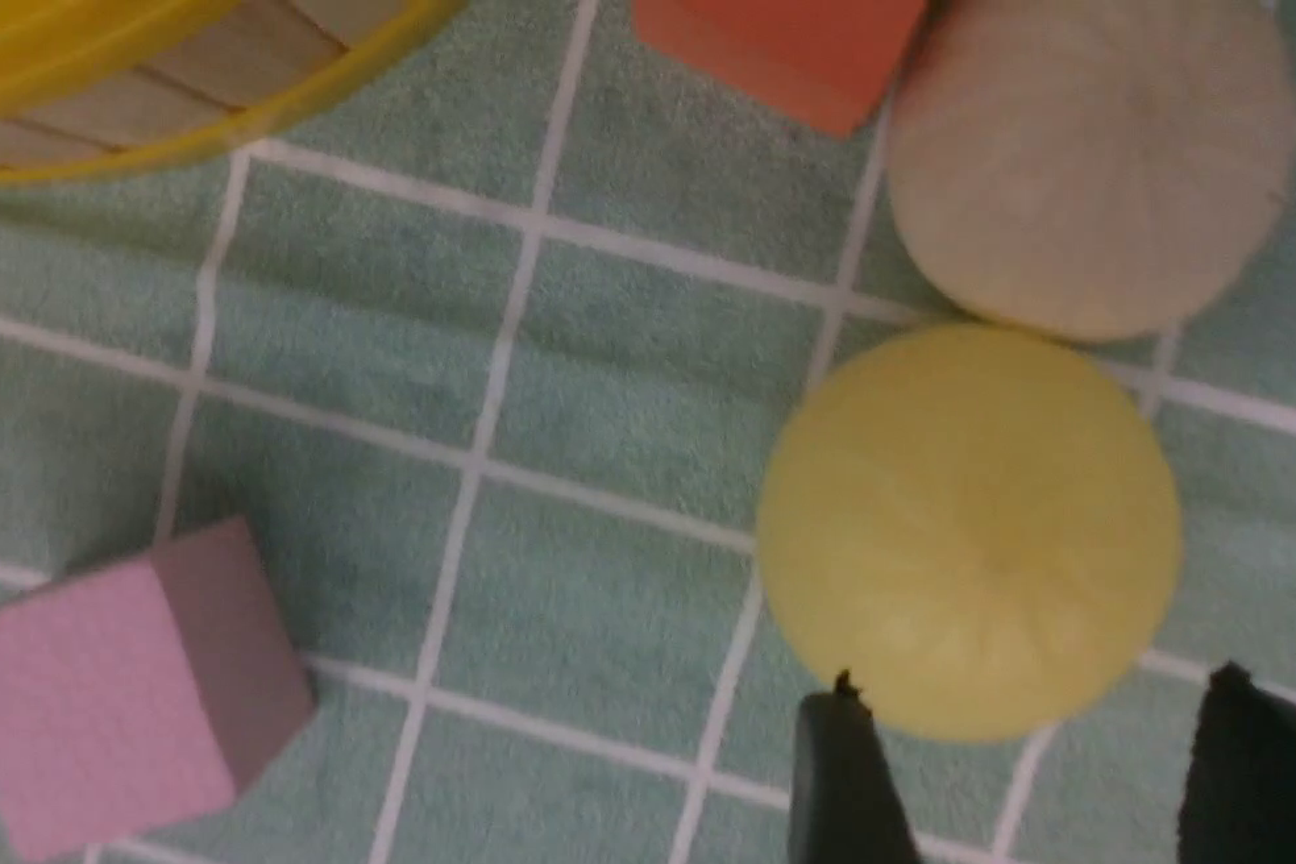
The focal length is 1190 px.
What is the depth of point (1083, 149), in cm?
14.4
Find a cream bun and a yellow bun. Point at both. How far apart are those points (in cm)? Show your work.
Cream bun: at (1089, 160), depth: about 14.5 cm
Yellow bun: at (968, 526), depth: about 14.9 cm
Gap across the image: about 4.6 cm
Depth gap = 14.9 - 14.5 = 0.4 cm
Distance = sqrt(gap across the image^2 + depth gap^2) = sqrt(4.6^2 + 0.4^2) = 4.6 cm
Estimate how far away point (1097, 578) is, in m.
0.152
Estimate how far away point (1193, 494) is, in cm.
17.7
